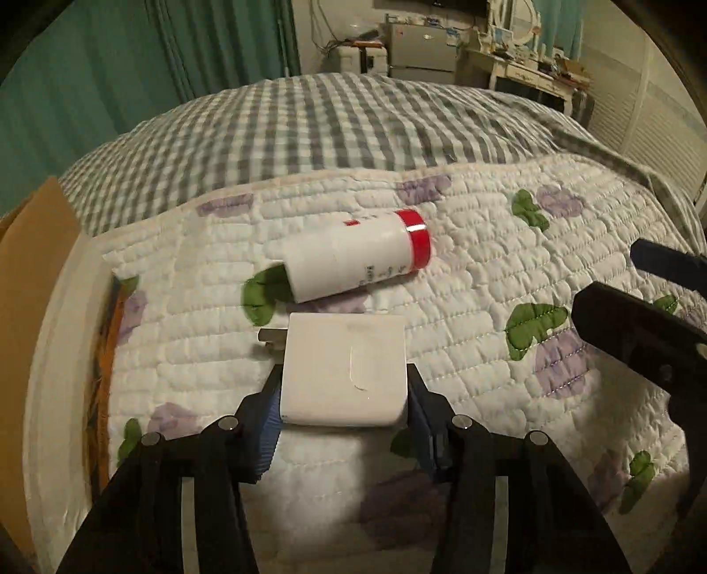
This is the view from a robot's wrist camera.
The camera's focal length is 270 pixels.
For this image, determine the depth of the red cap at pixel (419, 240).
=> 135 mm.
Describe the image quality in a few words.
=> Somewhat soft and grainy, with dark corners
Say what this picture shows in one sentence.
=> A black gripper holds a white plug charger above a quilted floral bedspread, with a white, red-capped bottle lying just beyond it and a bedroom in the background.
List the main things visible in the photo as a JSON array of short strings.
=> ["white plug charger", "white bottle with red cap", "black gripper fingers", "quilted floral bedspread", "checkered cloth", "cardboard box", "teal curtain", "small fridge", "white dressing table with mirror"]
